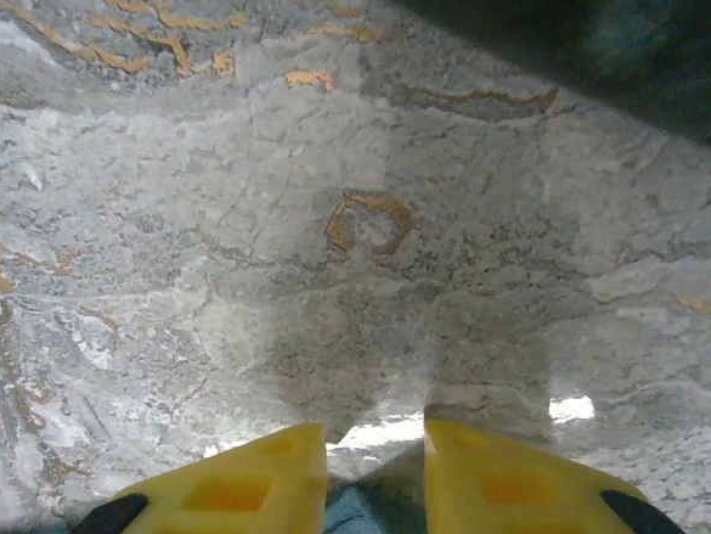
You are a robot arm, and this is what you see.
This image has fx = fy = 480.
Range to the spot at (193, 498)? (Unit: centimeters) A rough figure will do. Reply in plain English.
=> Seen from the camera, the spot at (193, 498) lies at a depth of 7cm.
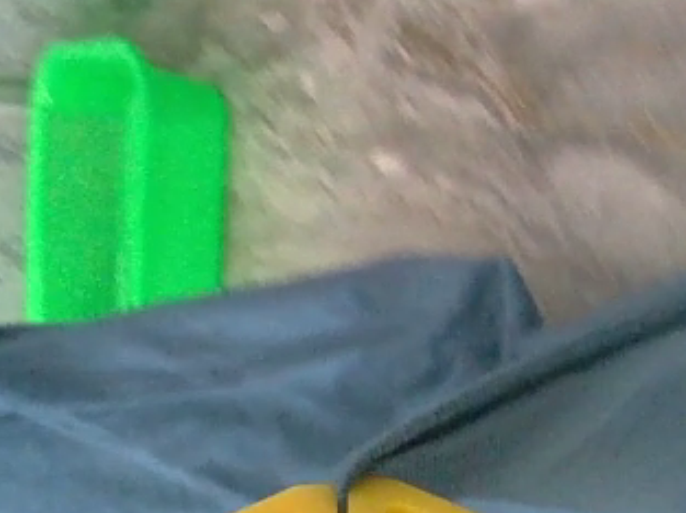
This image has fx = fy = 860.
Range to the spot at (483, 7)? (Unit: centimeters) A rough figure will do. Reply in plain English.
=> Seen from the camera, the spot at (483, 7) lies at a depth of 50cm.
